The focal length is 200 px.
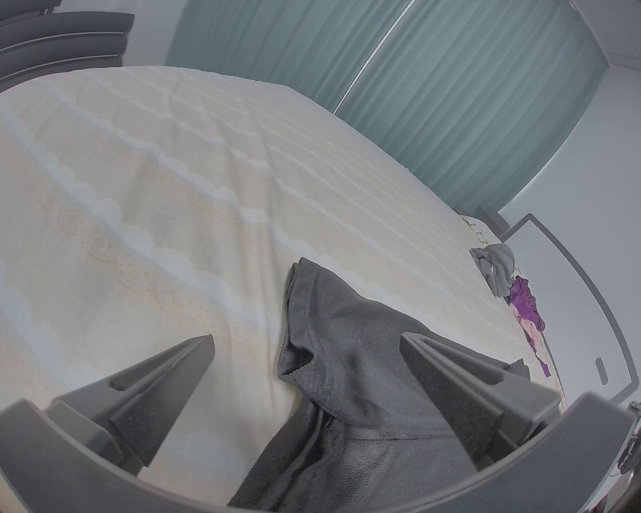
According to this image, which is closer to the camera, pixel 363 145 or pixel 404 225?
pixel 404 225

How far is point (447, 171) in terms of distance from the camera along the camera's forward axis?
4.578ft

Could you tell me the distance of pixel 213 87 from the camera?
12.90 inches

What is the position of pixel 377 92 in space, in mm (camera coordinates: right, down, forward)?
(408, -1114, 1122)

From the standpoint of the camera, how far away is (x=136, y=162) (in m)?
0.119

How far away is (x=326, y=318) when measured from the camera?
13.9 cm

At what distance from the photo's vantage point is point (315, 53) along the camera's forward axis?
3.275 ft

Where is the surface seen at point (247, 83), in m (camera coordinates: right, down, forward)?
(-0.236, -0.572, 0.512)

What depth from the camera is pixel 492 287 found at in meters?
0.521

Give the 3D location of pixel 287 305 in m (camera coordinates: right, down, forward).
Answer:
(-0.022, 0.033, 0.135)

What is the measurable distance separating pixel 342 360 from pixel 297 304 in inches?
1.83

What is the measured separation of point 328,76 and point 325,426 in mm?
1657

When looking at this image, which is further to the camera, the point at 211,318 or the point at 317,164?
the point at 317,164

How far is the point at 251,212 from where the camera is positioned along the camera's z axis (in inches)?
6.59

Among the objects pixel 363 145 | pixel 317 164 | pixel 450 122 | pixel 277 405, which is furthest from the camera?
pixel 450 122

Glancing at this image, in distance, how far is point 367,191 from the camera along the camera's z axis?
386mm

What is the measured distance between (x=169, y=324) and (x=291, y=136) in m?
0.375

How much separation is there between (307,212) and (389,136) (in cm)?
145.3

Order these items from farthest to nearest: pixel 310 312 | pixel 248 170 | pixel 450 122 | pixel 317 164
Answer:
1. pixel 450 122
2. pixel 317 164
3. pixel 248 170
4. pixel 310 312

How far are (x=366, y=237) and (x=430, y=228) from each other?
1.101 feet

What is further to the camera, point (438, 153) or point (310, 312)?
point (438, 153)

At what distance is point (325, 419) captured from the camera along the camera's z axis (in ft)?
0.295

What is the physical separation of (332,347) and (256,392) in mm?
54
